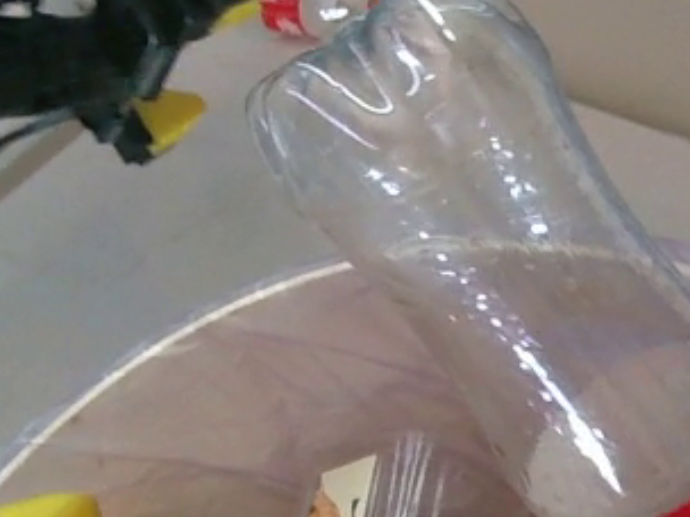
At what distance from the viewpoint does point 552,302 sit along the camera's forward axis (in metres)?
0.180

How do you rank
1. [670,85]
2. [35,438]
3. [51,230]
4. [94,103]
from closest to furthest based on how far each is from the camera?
1. [35,438]
2. [94,103]
3. [670,85]
4. [51,230]

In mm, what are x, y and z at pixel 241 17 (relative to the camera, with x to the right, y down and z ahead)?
(-63, -151, 555)

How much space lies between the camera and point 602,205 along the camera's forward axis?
17.9 centimetres

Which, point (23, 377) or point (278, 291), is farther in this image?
point (23, 377)

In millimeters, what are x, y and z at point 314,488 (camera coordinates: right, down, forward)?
(-9, 69, 274)

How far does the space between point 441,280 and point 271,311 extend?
0.075m

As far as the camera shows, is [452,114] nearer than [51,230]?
Yes

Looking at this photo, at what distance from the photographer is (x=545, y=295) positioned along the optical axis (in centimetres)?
18.0

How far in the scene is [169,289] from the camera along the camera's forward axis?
676 mm

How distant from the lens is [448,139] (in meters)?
0.168

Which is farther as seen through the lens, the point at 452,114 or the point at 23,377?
the point at 23,377

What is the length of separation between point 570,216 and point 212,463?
0.431 feet

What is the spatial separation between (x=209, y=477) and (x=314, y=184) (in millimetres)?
116

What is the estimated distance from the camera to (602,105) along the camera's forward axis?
0.694 metres

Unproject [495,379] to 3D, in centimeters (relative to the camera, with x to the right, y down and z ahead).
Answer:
(3.2, 2.6, 18.8)

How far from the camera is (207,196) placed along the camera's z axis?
0.731m

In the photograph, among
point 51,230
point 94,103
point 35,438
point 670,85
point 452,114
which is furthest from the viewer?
point 51,230

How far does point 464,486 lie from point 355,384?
51 millimetres

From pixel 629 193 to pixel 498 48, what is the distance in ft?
1.551

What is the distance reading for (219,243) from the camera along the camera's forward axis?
0.692 meters

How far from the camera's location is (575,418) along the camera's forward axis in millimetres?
184

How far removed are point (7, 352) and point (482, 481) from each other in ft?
1.618
